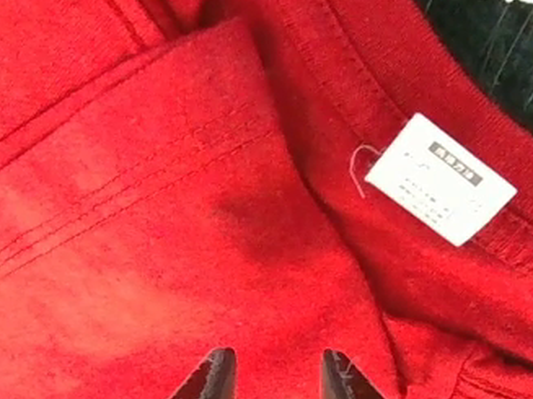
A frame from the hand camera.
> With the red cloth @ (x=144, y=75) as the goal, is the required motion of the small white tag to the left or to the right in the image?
left
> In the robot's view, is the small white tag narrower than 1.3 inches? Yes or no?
yes
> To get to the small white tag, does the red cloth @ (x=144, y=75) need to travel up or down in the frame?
down
